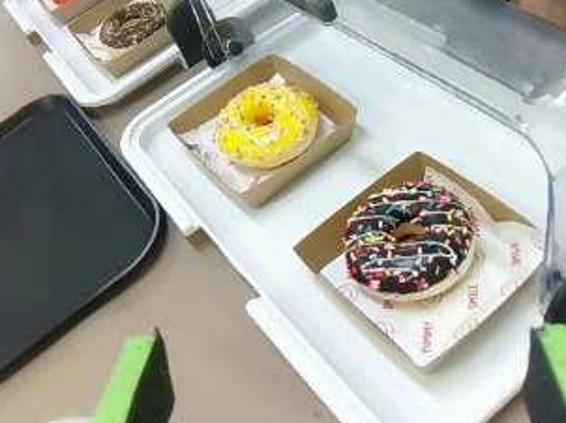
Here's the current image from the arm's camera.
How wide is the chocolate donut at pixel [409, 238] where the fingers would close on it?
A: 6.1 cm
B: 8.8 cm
B
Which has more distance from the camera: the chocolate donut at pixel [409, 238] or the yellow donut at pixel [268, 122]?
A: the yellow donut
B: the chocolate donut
A
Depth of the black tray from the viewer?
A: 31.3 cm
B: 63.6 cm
B
